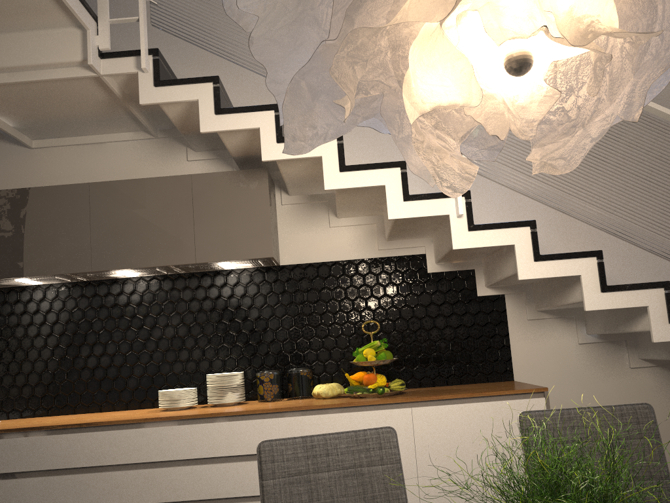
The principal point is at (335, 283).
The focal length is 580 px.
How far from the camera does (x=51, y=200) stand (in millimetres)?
3379

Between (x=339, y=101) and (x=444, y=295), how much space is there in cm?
254

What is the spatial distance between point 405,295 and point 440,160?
8.04 ft

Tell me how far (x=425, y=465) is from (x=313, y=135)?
6.77 ft

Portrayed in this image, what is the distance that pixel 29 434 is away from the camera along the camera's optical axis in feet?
9.86

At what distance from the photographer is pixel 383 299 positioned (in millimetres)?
3615

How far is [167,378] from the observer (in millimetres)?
3591

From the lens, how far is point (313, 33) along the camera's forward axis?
117 cm

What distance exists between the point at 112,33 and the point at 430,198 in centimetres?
256

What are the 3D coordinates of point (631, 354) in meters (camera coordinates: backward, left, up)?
(-3.54, -1.81, -0.43)

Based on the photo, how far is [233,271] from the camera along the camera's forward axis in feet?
12.0

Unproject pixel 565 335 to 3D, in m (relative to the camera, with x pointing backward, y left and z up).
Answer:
(-3.58, -1.43, -0.32)

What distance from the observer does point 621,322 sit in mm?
3097

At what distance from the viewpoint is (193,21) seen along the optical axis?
9.36ft

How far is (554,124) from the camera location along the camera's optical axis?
1.23 m

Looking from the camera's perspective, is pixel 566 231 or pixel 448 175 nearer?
pixel 448 175

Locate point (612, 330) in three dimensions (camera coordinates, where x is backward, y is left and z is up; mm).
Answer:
(-3203, -1536, -260)

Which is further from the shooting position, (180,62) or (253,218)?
(180,62)

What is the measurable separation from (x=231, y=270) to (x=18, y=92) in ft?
4.96

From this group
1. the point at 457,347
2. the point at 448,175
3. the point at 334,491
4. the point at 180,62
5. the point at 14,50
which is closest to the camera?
the point at 448,175

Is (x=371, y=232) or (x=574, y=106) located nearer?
(x=574, y=106)

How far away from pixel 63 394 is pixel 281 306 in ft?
4.76

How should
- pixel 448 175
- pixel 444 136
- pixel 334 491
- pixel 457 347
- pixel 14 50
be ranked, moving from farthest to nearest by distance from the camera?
pixel 457 347 > pixel 14 50 > pixel 334 491 > pixel 444 136 > pixel 448 175
